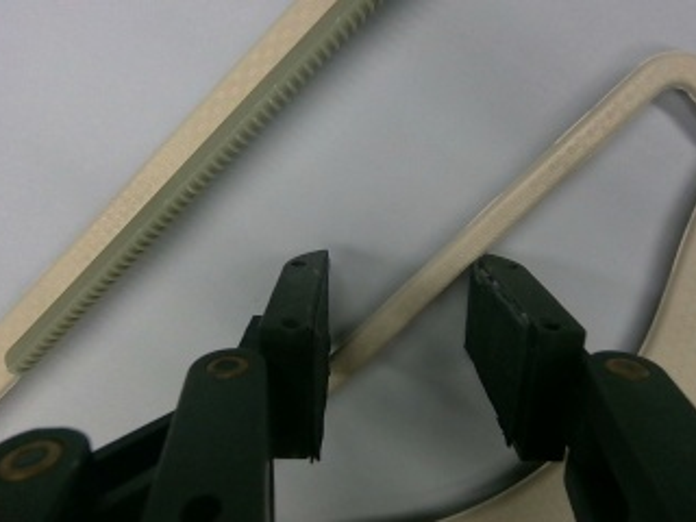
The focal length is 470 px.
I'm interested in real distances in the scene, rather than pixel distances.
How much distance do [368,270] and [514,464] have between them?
0.053m

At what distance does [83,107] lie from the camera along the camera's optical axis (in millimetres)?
107

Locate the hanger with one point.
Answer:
(507, 205)

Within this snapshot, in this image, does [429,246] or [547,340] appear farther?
[429,246]

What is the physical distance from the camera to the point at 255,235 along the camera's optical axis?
0.352ft

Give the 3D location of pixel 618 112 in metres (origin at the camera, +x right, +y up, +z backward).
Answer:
(0.056, 0.031, -0.095)

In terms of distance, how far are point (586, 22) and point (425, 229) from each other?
54 millimetres

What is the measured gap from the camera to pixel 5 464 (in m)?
0.050

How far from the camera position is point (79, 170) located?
109 mm

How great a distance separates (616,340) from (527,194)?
39 millimetres

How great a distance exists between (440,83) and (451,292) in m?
0.045

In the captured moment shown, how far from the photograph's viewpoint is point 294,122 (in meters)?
0.102

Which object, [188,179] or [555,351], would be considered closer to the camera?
[555,351]

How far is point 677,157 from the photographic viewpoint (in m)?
0.098

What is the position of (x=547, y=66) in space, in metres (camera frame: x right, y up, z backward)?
(0.042, 0.041, -0.098)

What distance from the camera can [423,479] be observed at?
112mm

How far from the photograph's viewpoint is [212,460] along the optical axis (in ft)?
0.157
